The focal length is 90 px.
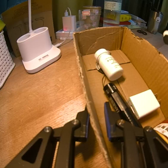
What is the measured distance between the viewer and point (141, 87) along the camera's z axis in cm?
14.6

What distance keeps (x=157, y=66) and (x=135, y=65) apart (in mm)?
63

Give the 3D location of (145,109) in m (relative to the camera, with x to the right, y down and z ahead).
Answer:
(0.081, 0.036, 0.099)

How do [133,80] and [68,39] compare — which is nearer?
[133,80]

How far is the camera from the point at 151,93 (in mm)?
110

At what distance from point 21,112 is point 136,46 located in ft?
0.829

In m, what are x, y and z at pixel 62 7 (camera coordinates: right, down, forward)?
(-0.104, -0.319, 0.278)

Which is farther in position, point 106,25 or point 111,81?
point 106,25

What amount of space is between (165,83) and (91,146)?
0.144m

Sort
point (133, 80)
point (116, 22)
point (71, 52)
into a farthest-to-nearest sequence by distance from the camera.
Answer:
point (116, 22)
point (71, 52)
point (133, 80)

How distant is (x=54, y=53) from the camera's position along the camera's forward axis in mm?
213

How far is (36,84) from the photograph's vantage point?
16.8 centimetres

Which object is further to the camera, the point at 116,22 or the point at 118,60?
the point at 116,22

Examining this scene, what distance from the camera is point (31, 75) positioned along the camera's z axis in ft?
0.604

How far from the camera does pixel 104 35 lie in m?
0.180

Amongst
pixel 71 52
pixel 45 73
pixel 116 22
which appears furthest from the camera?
pixel 116 22

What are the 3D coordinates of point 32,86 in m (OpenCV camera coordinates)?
(-0.104, 0.006, 0.165)

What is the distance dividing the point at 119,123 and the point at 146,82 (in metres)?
0.121

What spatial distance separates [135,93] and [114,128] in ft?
0.314

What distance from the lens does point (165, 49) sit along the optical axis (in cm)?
25.4

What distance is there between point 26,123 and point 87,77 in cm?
13.9

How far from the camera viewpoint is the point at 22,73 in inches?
7.49

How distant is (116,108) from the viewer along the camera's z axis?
118 millimetres
